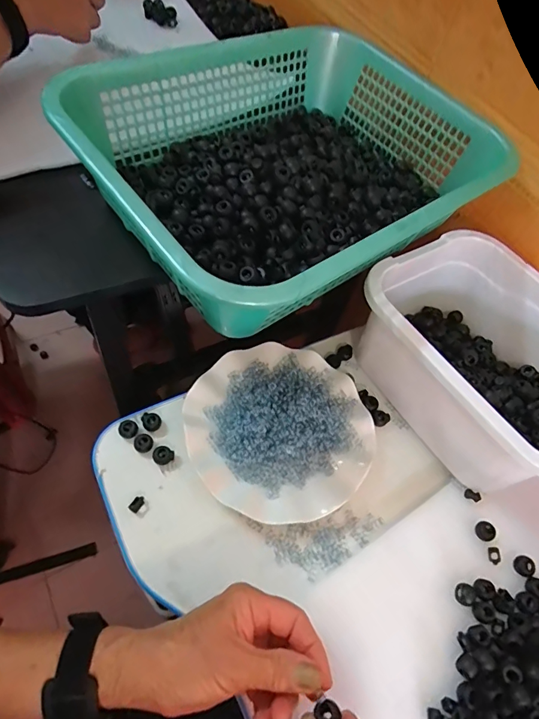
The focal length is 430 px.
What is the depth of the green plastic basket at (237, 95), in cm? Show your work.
Endpoints: (179, 294), (465, 106)
Real size ≈ 33.5 cm
Size in the image = √((465 − 179)² + (294 − 106)²) = 342 px
Distance from the camera = focal length × real size ÷ size in the image = 430 × 33.5 ÷ 342 = 42.1 cm
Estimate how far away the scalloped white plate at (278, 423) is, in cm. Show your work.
Endpoints: (184, 433), (375, 433)
Real size ≈ 18.8 cm
Size in the image = 375 − 184 = 191 px
Distance from the camera = focal length × real size ÷ size in the image = 430 × 18.8 ÷ 191 = 42.3 cm
